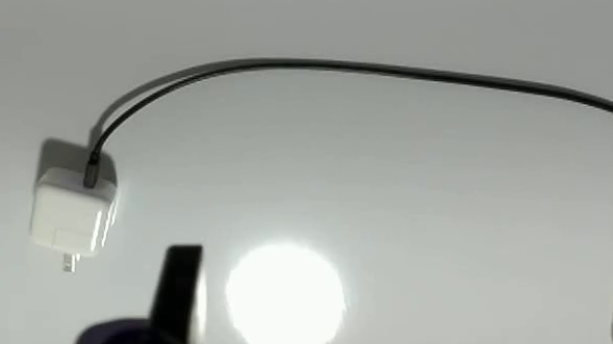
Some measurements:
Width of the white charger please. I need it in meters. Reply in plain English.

0.046 meters, roughly.

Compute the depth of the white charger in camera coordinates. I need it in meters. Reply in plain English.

0.458 meters or so.

